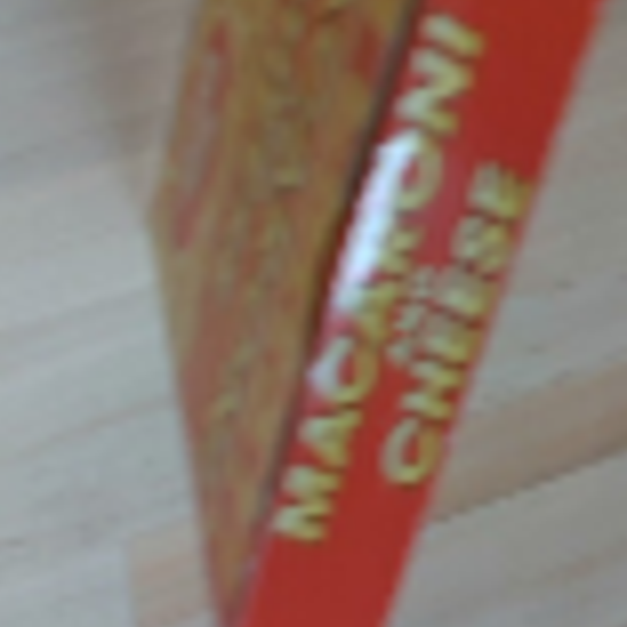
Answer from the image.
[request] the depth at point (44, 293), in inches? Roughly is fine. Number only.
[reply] 13
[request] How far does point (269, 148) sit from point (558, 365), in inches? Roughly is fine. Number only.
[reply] 8
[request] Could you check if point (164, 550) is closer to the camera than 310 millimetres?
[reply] no
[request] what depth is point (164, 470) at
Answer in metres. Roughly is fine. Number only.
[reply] 0.38
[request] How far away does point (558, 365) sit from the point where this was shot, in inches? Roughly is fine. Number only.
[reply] 16
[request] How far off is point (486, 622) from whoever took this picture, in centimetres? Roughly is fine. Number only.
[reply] 45
